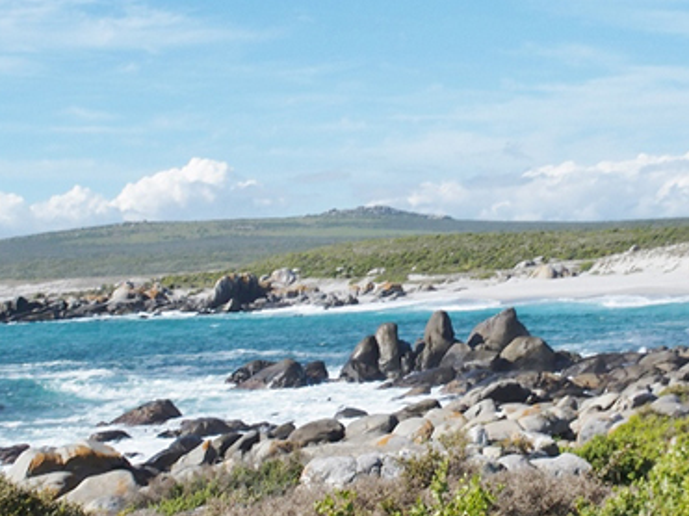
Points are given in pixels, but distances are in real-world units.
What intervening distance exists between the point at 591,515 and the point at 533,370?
76.8ft

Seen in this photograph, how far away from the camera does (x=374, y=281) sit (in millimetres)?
77924

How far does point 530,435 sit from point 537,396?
8.02 m

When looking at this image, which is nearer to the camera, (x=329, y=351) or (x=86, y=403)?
(x=86, y=403)

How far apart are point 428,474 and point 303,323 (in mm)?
47251

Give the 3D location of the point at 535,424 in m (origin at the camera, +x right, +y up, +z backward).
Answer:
(3.44, -3.01, -17.42)

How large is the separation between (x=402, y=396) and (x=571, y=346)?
11743 mm

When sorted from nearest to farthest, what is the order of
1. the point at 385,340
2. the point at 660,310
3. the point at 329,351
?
the point at 385,340 → the point at 329,351 → the point at 660,310

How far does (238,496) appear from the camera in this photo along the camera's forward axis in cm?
1121

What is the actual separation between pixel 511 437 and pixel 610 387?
10.5 metres

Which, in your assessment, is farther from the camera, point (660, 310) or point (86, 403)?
point (660, 310)

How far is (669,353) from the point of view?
28.0 meters

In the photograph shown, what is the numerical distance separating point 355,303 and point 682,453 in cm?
6387

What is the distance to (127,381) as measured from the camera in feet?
105

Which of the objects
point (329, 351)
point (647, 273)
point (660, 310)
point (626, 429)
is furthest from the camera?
point (647, 273)

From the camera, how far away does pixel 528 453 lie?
42.4 ft

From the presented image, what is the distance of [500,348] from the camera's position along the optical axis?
105 feet

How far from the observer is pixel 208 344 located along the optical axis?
149 feet

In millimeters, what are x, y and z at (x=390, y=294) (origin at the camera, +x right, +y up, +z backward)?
(3415, -2735, -71622)

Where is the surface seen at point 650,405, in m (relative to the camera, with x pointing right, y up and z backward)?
(5.60, -2.72, -17.85)

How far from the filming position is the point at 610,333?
40.5 m

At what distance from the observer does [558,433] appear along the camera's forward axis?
56.6ft
